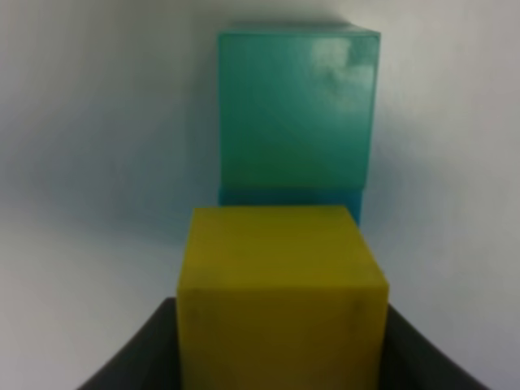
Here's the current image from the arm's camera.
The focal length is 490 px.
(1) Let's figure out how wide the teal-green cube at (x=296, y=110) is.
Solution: About 1.7 inches across.
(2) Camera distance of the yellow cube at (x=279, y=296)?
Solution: Approximately 3.9 inches.
